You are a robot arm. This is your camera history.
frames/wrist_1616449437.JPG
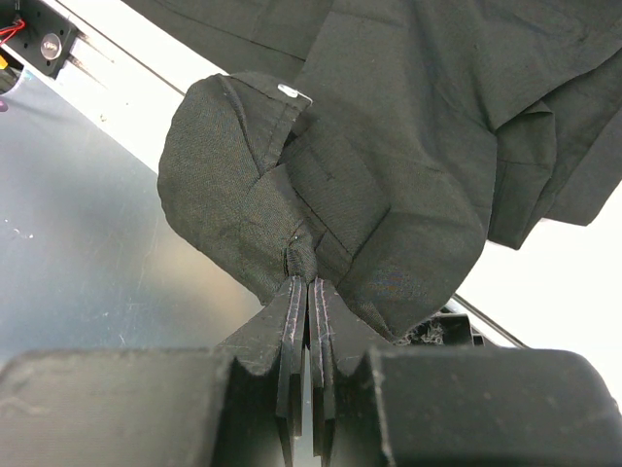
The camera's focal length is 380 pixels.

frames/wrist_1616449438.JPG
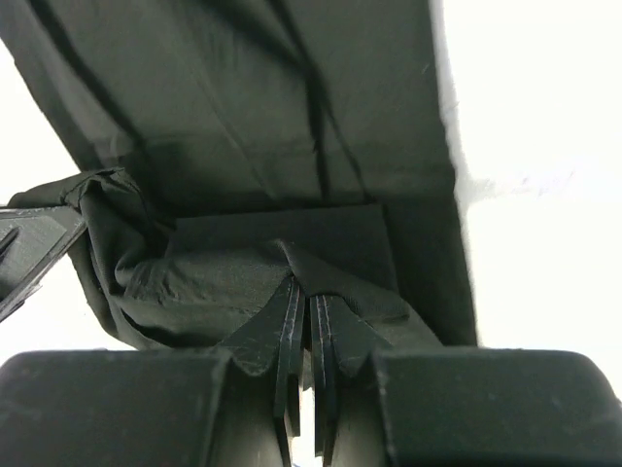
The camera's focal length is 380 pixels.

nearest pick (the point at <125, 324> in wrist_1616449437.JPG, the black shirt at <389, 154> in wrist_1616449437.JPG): The black shirt at <389, 154> in wrist_1616449437.JPG.
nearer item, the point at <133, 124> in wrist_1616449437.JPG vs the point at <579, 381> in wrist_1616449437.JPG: The point at <579, 381> in wrist_1616449437.JPG.
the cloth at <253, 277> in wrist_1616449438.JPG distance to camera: 6.4 inches.
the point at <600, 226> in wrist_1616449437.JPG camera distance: 12.7 inches.
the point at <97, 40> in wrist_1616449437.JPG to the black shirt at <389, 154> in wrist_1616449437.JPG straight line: 15.2 inches.
